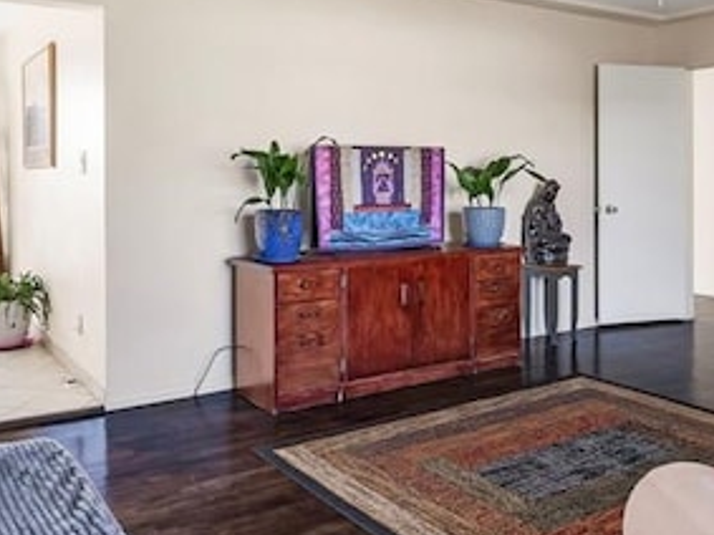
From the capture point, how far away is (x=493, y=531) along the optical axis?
2534mm

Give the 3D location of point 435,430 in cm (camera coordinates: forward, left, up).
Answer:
(341, -34, -75)

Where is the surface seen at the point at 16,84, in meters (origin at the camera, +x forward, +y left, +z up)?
(5.32, 2.91, 1.55)

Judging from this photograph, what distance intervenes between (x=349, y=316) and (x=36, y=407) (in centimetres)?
172

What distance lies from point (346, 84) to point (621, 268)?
2821mm

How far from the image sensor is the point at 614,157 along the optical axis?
5.55 metres

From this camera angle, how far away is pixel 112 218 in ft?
11.1

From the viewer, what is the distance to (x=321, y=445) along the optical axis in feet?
10.5

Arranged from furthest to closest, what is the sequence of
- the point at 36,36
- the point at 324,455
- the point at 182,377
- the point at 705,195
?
the point at 705,195 > the point at 36,36 > the point at 182,377 > the point at 324,455

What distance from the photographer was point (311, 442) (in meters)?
3.22

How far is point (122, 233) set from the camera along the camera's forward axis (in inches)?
135

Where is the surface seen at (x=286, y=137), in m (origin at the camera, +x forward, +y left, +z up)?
(3.95, 0.43, 0.78)

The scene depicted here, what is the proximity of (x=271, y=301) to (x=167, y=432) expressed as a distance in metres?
0.80

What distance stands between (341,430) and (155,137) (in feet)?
5.79

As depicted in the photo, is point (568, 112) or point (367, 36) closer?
point (367, 36)

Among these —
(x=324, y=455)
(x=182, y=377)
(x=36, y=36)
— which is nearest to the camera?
(x=324, y=455)

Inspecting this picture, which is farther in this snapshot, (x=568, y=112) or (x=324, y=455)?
(x=568, y=112)

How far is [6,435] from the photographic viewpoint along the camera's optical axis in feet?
10.4

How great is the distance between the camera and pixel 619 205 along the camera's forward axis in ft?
18.4

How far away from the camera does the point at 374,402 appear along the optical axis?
380 centimetres

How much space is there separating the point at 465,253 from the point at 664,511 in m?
3.03

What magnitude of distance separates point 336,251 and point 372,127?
0.87m
